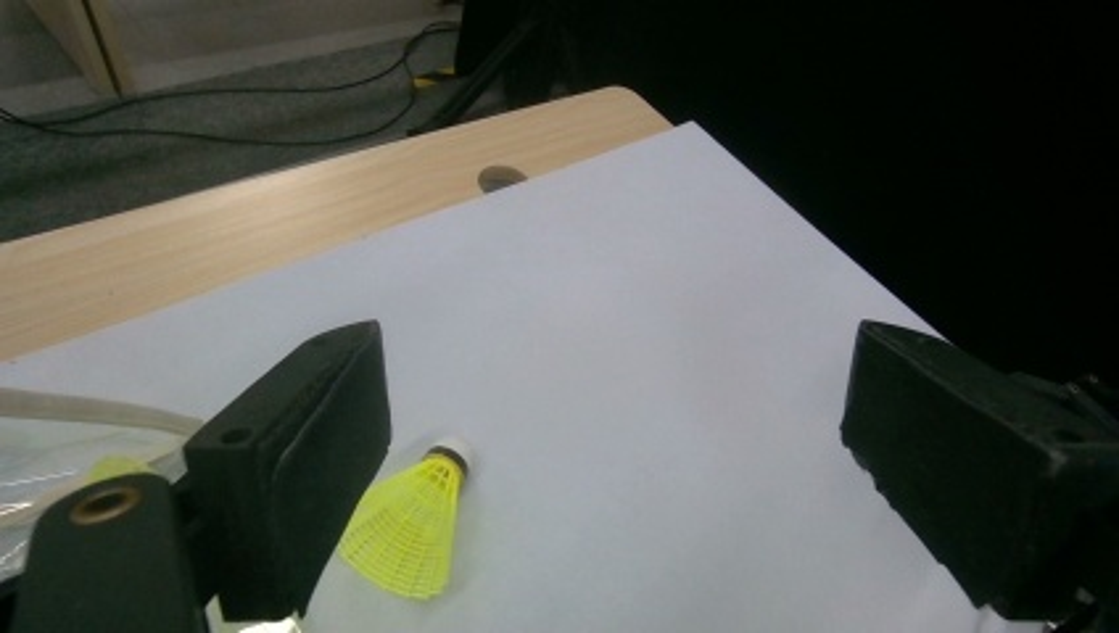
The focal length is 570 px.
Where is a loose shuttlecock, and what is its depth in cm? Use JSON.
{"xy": [407, 520], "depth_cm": 29.3}
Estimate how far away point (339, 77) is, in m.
1.55
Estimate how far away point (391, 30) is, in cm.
175.6
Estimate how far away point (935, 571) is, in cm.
38.6
